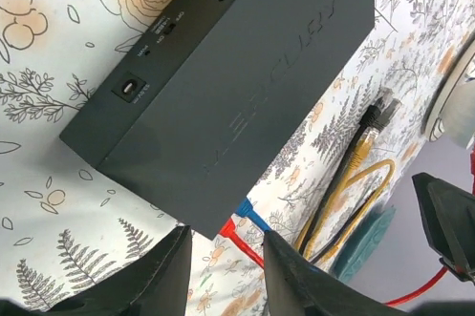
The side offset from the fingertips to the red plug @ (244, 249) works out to 12 millimeters right.
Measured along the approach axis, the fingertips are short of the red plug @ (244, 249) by 64 millimeters.
